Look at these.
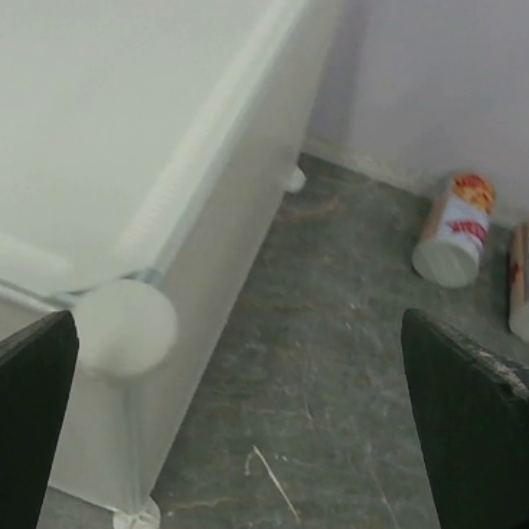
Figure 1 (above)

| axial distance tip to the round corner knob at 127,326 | 1.6 centimetres. |
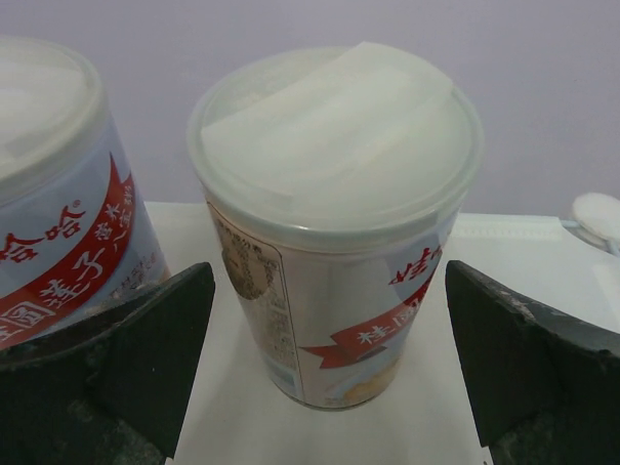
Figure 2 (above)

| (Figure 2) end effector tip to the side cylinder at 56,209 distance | 8.7 centimetres. |
